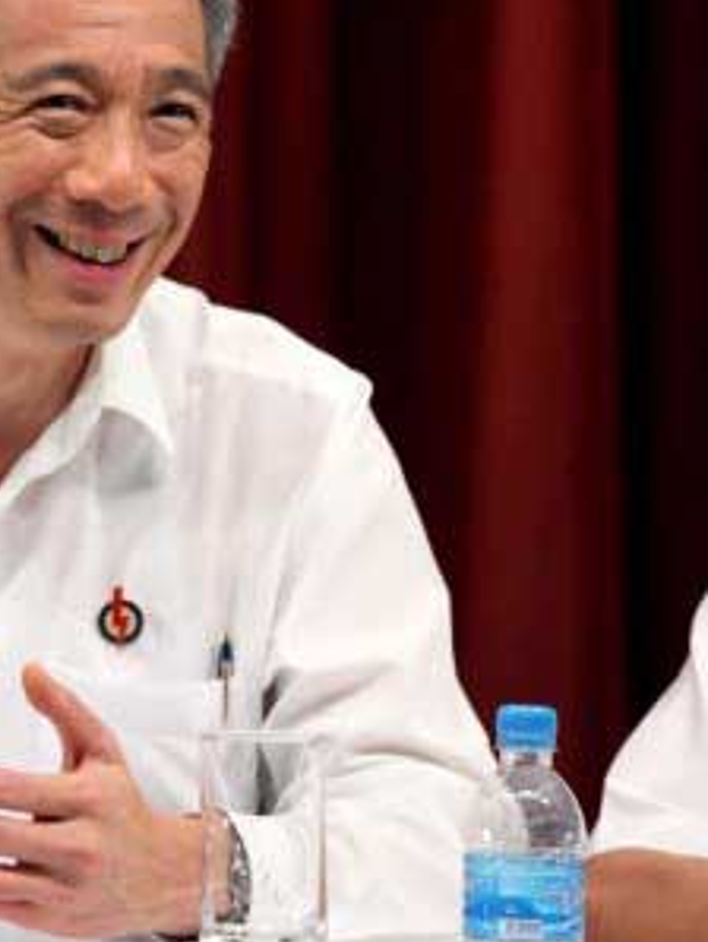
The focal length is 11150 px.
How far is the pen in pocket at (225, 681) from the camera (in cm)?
643.0
